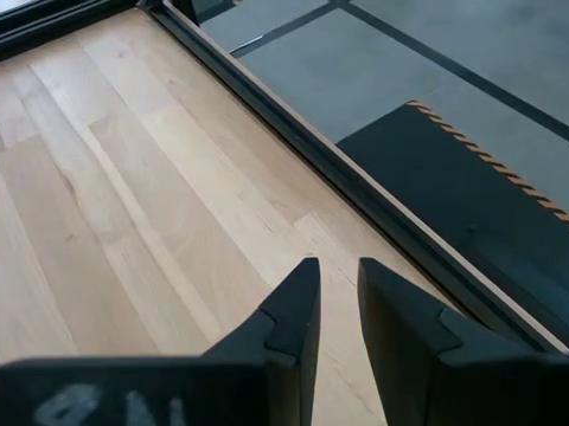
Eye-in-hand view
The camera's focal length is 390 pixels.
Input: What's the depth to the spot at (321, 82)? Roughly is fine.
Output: ~174 cm
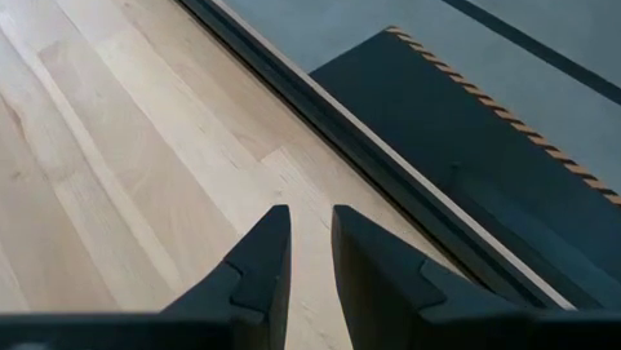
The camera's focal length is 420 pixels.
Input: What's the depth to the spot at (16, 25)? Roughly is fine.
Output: ~41 cm
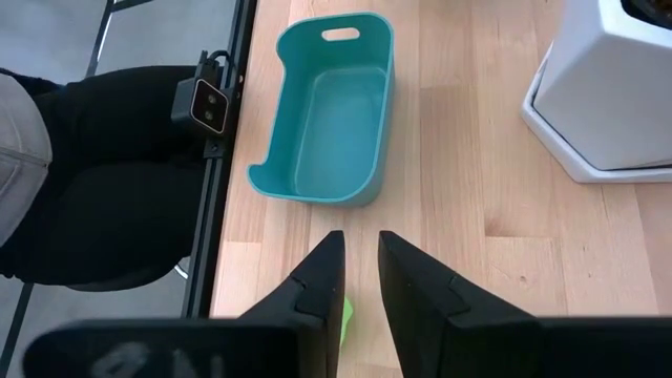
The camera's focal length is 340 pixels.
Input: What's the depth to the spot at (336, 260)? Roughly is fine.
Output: ~8 cm
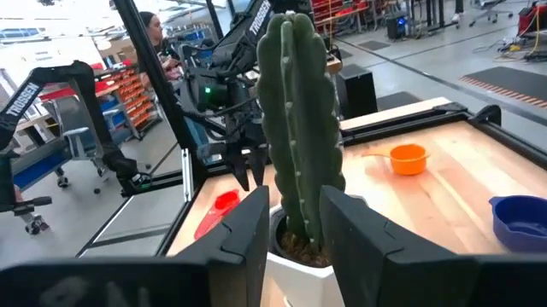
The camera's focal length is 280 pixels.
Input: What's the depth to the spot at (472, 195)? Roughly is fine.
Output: ~46 cm
